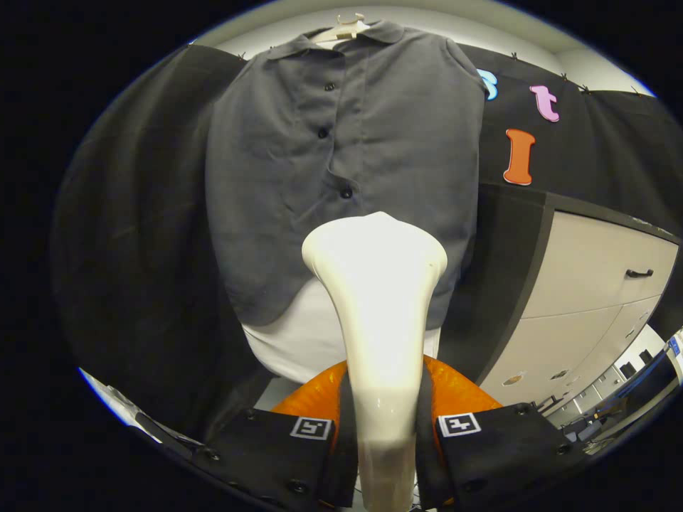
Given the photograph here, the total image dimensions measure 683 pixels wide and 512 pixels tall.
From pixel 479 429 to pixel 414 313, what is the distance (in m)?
0.078

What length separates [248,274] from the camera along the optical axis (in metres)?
0.352

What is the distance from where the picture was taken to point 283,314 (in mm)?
373

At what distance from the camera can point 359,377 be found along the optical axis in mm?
102

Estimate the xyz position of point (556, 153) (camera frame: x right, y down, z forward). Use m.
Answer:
(1.045, -0.645, 0.683)

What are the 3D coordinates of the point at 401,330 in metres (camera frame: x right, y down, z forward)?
(0.030, 0.044, 0.111)

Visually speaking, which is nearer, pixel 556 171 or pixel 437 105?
pixel 437 105

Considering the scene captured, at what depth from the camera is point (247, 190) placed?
318 millimetres

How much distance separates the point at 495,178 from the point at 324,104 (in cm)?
95.1

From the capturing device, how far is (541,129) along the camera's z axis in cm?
65.9

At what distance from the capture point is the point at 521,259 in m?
0.208

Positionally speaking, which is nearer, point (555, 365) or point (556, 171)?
point (555, 365)

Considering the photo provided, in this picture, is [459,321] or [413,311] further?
[459,321]

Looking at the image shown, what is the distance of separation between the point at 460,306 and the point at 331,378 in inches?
13.66

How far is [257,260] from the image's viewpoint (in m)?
0.344

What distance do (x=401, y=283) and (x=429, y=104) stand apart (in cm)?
30.6

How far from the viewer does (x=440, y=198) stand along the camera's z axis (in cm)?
28.6

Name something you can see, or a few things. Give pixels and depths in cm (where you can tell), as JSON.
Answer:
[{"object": "pale hanger", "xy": [346, 27]}, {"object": "dark grey button-front shirt", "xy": [344, 163], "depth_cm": 29.0}, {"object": "glossy cream-white plastic garment steamer", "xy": [380, 312], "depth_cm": 11.6}, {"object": "beige cabinet", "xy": [600, 285]}]
